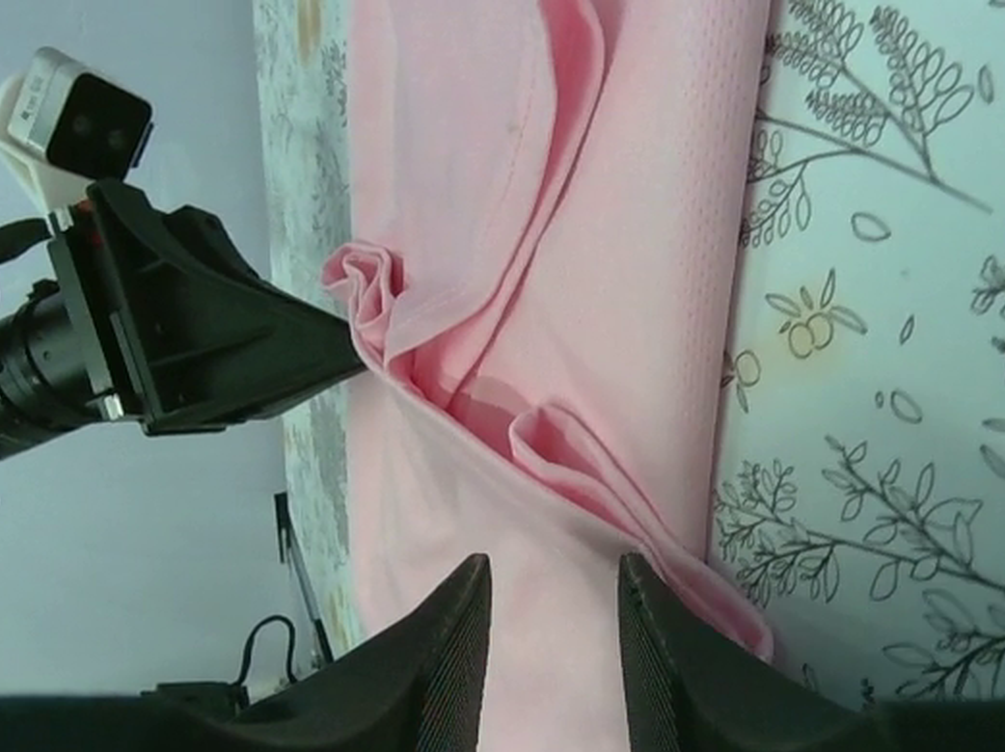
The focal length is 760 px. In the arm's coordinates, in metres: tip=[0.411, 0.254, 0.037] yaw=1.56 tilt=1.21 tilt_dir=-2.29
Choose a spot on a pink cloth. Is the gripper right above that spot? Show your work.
Pink cloth: at (535, 274)
Going straight down, the gripper lands at: (644, 553)
Offset right in the image ~ -0.032 m
Offset up in the image ~ 0.058 m
Image right, in the arm's axes = (cos(yaw), sin(yaw)) = (cos(1.56), sin(1.56)) = (0.011, 1.000)
Image up, in the arm's axes = (-sin(yaw), cos(yaw)) = (-1.000, 0.011)
Move = offset right * image right + offset up * image up = -0.032 * (0.011, 1.000) + 0.058 * (-1.000, 0.011) = (-0.058, -0.031) m
New position = tip + move = (0.411, 0.254) + (-0.058, -0.031) = (0.353, 0.223) m
Distance to move = sqrt((-0.058)**2 + (-0.031)**2) = 0.066 m
Lined up (within 0.02 m)? 0.066 >= 0.02, so no
